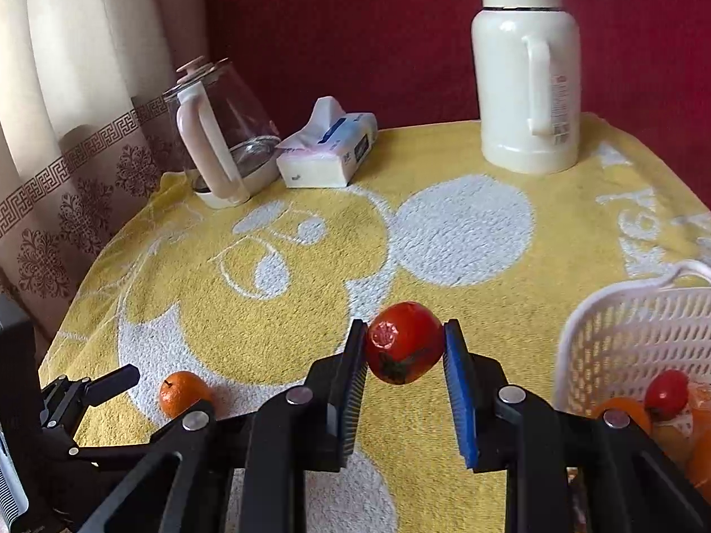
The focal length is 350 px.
- Find the distance between the red fruit located at 403,351 and the basket located at 687,319. (Unit: centimeters)
= 15.6
- Depth reading at the basket located at 687,319 in centimeters?
= 13.6
- Could you tell me the width of the red fruit located at 403,351 in centimeters?
= 2.8
- Checking: how far is the red fruit located at 403,351 from my camera right now in centimeters?
= 10.6
